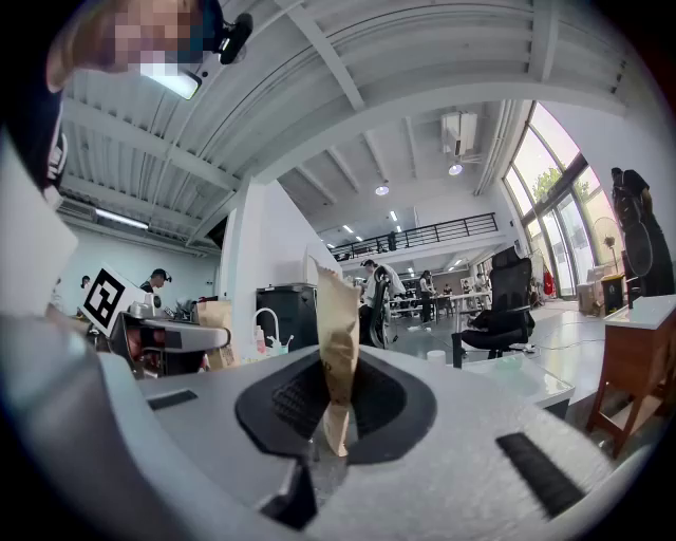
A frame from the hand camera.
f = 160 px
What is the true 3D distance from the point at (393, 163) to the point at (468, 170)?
286.7 cm
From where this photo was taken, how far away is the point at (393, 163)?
526.5 cm
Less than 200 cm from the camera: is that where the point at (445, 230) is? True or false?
false
